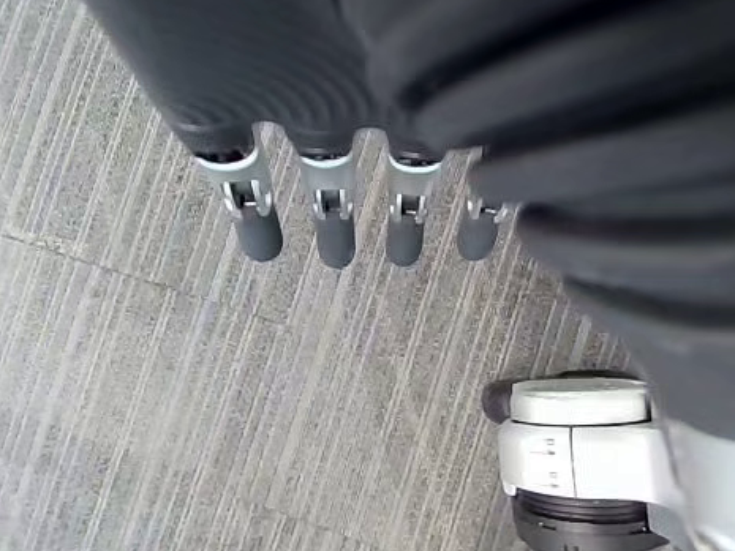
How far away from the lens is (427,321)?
0.585 metres

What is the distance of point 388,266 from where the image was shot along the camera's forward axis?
595 mm

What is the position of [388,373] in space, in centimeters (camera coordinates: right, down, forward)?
(2.7, 11.9, 59.4)

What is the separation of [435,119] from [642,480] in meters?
0.316

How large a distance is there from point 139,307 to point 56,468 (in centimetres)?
22.3

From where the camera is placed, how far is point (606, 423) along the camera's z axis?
311mm

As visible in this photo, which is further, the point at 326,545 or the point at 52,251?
the point at 52,251

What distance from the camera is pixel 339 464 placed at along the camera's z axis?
60.3cm

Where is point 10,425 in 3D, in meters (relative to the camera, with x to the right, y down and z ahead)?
(-0.440, 0.187, 0.670)

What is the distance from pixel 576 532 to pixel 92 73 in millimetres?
747

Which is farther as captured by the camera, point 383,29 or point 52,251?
point 52,251

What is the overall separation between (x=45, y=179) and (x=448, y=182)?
1.694 ft

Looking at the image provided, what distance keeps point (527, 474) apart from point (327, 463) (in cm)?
33.1

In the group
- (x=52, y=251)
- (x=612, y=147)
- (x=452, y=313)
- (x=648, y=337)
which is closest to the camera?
(x=612, y=147)

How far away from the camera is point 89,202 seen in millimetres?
667

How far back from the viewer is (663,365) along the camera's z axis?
7.7 centimetres

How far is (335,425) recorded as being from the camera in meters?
0.605

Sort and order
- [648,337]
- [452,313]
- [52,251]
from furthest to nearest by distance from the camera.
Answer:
[52,251] > [452,313] > [648,337]

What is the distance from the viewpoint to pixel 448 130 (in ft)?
0.237

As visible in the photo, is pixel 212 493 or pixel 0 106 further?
pixel 0 106

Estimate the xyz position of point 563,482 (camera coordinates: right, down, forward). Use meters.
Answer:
(0.131, 0.138, 0.312)

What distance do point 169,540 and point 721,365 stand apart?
705 mm

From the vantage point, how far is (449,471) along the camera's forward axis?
0.580 meters
